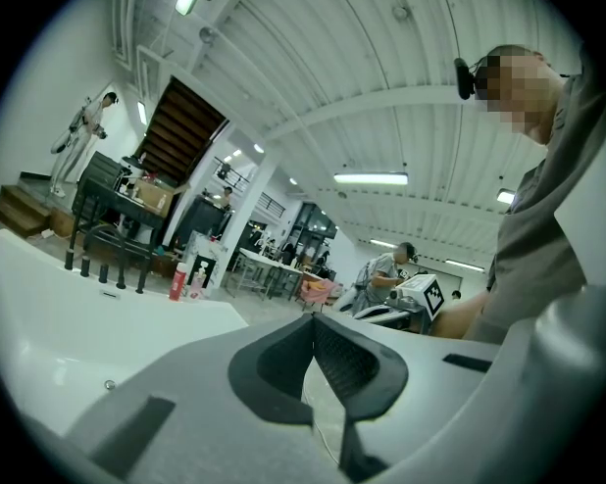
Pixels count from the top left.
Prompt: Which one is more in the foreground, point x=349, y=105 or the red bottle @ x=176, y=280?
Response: the red bottle @ x=176, y=280

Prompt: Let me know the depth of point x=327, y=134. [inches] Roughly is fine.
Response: 76 in

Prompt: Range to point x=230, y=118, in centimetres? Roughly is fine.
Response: 188 cm

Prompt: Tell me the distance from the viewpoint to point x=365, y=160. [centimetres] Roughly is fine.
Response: 209 cm

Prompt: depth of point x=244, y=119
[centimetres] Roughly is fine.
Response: 206 cm

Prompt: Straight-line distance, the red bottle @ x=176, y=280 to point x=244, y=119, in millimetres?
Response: 2785 mm

